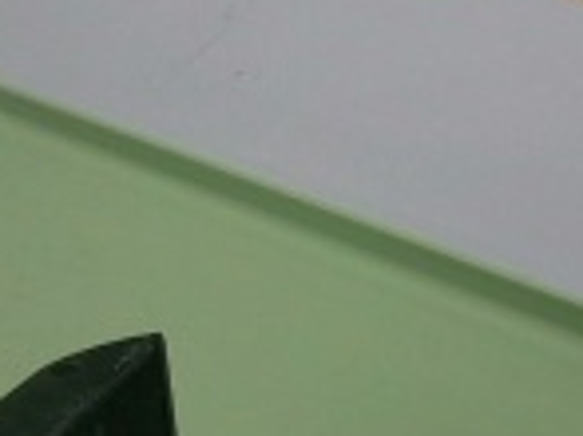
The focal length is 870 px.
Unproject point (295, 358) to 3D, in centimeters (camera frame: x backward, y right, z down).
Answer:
(-25.6, 0.2, 4.1)

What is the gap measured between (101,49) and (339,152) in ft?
0.437

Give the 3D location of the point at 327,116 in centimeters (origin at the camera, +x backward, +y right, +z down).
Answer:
(-35.3, 1.6, -3.9)

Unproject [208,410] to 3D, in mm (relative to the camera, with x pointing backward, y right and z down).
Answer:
(-247, -22, 54)

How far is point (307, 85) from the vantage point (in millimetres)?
373

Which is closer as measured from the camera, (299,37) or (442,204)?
(442,204)

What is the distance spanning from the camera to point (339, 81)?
373mm

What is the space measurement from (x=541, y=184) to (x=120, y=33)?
0.210 meters

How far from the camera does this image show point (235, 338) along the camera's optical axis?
0.266 metres

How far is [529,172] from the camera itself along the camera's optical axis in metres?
0.312

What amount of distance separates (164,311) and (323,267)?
0.050 m

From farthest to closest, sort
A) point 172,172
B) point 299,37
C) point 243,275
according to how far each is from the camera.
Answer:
point 299,37, point 172,172, point 243,275

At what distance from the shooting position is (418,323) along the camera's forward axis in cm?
26.0

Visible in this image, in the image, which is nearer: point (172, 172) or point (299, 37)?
point (172, 172)

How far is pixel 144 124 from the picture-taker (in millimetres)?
363

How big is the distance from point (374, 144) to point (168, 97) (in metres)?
0.091

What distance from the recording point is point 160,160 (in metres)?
0.331

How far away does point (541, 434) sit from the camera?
222mm

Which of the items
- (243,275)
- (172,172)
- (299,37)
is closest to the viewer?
(243,275)

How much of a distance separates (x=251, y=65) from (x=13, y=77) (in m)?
0.097

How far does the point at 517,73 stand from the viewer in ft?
1.193

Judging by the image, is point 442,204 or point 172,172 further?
point 172,172

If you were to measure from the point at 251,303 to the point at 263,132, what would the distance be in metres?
0.094
